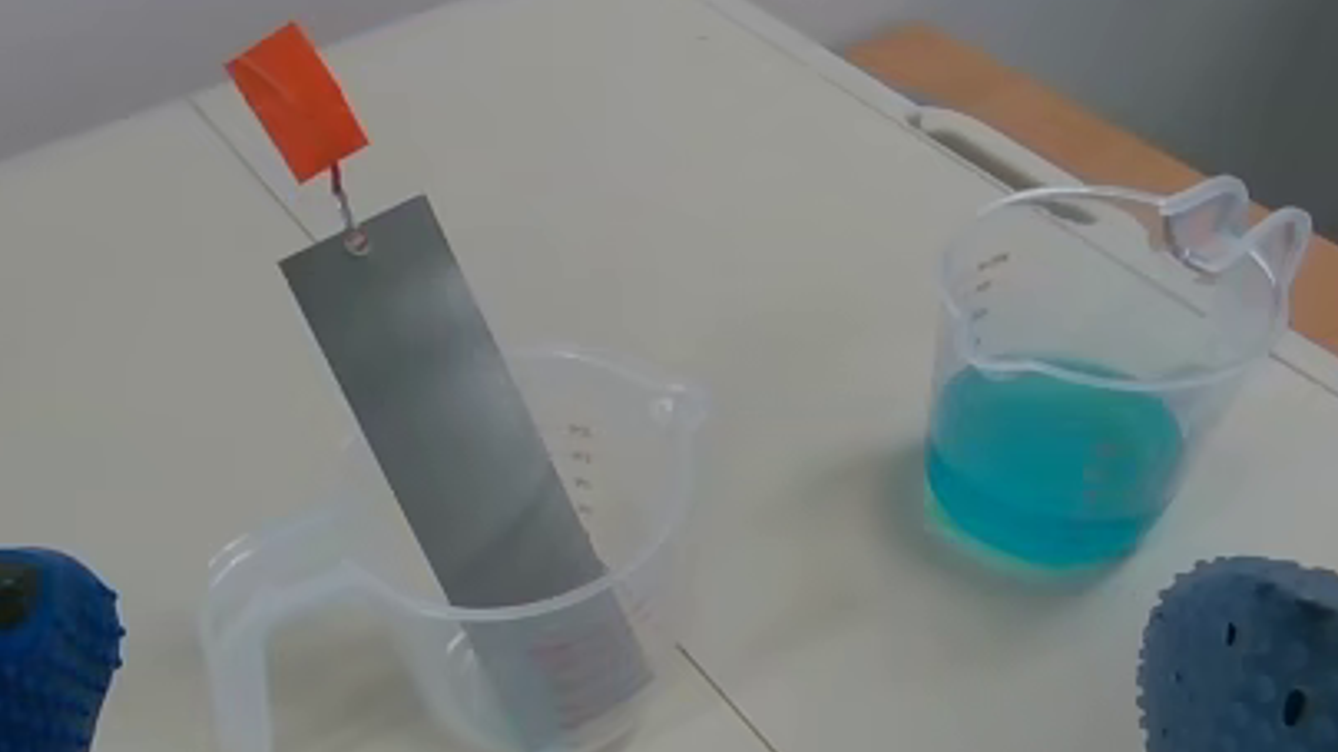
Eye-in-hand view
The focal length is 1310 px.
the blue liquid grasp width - 3 in
